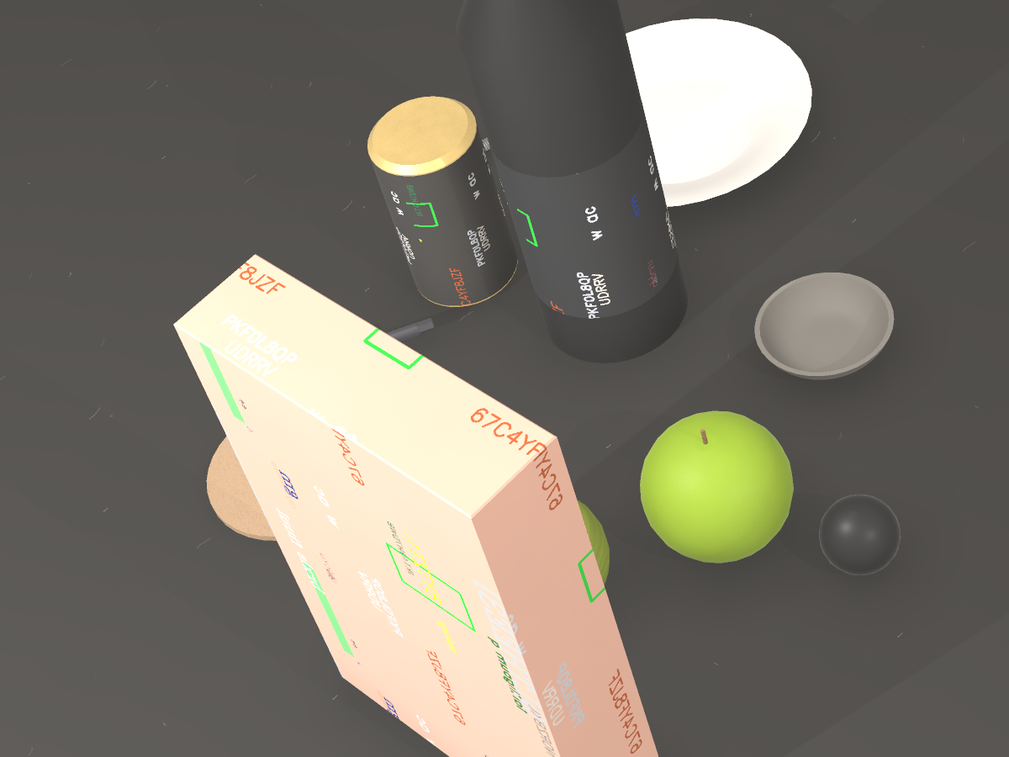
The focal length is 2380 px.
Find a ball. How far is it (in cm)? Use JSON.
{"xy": [859, 534], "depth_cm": 123.7}
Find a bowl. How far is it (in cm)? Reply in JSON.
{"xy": [824, 325], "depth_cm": 138.4}
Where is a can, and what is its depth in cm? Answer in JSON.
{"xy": [443, 200], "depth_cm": 139.2}
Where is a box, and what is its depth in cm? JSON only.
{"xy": [419, 526], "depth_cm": 102.8}
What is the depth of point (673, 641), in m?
1.27
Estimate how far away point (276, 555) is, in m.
1.37
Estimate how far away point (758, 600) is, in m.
1.27
